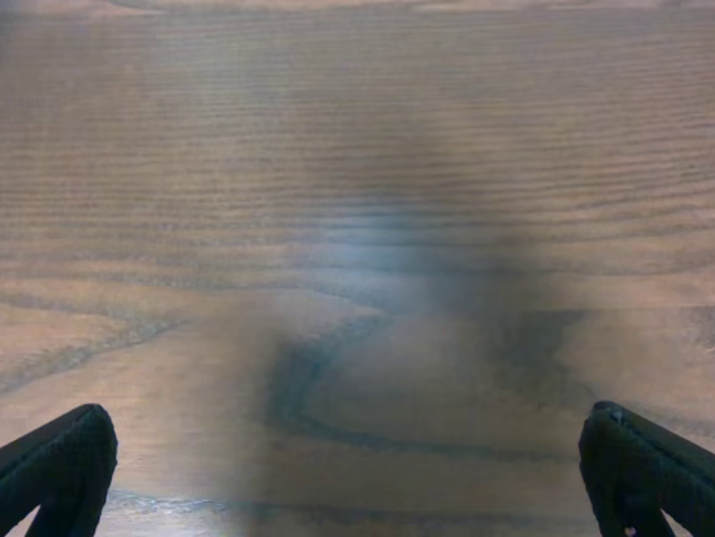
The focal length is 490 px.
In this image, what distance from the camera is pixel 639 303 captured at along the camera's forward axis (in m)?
0.195

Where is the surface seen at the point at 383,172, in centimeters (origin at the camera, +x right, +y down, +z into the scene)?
(1.2, -4.3, 21.8)

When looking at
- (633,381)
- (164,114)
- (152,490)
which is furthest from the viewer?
(164,114)

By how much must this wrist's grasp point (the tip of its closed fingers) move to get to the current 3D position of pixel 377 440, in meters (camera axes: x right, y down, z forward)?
(0.010, 0.026, 0.075)

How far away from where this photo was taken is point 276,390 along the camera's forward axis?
175mm

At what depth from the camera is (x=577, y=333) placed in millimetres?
189

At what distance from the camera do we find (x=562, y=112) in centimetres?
23.7

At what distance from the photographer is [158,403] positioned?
0.563ft

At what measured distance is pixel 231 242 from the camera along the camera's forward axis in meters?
0.200

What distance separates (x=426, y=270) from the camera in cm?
19.8

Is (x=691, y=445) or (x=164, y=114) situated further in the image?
(x=164, y=114)

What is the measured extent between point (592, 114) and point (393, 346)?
0.507 ft

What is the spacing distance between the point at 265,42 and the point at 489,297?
174mm

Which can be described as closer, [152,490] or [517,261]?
[152,490]

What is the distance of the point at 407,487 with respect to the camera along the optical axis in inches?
6.44

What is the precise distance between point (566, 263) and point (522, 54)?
0.398ft

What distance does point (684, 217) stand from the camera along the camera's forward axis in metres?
0.213

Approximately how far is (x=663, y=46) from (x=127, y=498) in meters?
0.325

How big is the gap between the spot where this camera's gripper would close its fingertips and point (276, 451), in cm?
8.1

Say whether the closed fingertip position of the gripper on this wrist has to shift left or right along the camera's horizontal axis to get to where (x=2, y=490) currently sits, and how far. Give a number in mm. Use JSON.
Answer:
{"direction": "left", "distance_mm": 46}

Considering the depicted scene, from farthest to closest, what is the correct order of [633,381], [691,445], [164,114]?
[164,114] > [633,381] > [691,445]

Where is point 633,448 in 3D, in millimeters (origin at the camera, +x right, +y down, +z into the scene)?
(45, 30, 80)

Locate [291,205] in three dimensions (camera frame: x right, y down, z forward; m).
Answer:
(-0.029, -0.027, 0.209)

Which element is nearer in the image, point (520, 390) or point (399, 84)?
point (520, 390)

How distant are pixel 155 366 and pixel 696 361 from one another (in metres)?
0.204

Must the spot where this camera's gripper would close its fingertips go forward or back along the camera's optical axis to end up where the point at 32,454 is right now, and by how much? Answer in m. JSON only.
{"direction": "back", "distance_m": 0.024}

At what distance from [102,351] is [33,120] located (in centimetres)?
12.7
